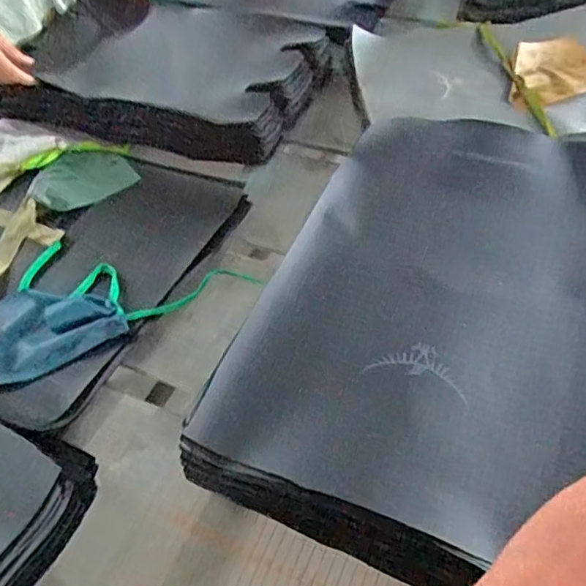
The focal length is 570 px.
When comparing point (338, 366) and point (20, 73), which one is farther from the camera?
point (20, 73)

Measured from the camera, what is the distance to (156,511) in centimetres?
52.3

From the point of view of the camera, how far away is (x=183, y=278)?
72.9 cm

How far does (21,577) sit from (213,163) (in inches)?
23.11

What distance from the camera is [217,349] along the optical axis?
646 millimetres

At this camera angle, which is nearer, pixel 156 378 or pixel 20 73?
pixel 156 378

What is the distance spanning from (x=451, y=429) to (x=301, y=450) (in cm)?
11.9

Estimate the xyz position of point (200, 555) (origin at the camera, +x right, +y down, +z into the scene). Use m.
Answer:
(-0.081, 0.230, 0.495)

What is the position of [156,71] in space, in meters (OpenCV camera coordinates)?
(-0.224, -0.363, 0.944)

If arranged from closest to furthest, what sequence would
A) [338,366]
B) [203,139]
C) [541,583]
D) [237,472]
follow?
1. [541,583]
2. [237,472]
3. [338,366]
4. [203,139]

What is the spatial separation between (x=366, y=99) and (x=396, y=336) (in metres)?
0.513

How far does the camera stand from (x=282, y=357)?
1.659 ft

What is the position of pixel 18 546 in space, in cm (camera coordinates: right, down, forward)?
(-22.5, 20.9, 46.7)

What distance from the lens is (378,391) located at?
47.7cm

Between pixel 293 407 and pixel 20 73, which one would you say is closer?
pixel 293 407

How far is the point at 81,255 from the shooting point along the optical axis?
2.473 feet

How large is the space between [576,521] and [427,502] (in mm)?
115

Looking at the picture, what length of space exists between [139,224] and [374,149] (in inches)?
12.82

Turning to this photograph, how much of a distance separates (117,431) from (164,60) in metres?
0.652

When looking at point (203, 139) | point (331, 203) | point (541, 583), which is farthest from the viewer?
point (203, 139)

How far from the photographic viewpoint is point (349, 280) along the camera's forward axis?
55.2 centimetres

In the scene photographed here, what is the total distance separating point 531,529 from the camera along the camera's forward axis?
32.6cm

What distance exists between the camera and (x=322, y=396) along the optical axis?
478 millimetres
